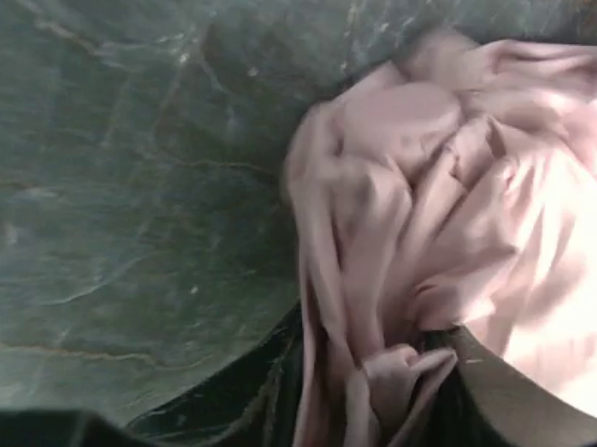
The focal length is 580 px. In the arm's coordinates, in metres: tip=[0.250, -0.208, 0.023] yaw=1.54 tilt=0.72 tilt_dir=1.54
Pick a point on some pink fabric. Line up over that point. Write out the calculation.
Pink fabric: pixel (569, 203)
Going straight down, the gripper lands at: (321, 270)
Offset right in the image ~ 0.044 m
Offset up in the image ~ 0.028 m
Image right, in the arm's axes = (cos(yaw), sin(yaw)) = (cos(1.54), sin(1.54)) = (0.031, 1.000)
Image up, in the arm's axes = (-sin(yaw), cos(yaw)) = (-1.000, 0.031)
Move = offset right * image right + offset up * image up = 0.044 * (0.031, 1.000) + 0.028 * (-1.000, 0.031) = (-0.027, 0.045) m
New position = tip + move = (0.250, -0.208) + (-0.027, 0.045) = (0.223, -0.163) m
Length of the move = sqrt((-0.027)**2 + 0.045**2) = 0.052 m
Lined up already (within 0.02 m)? 0.052 >= 0.02, so no
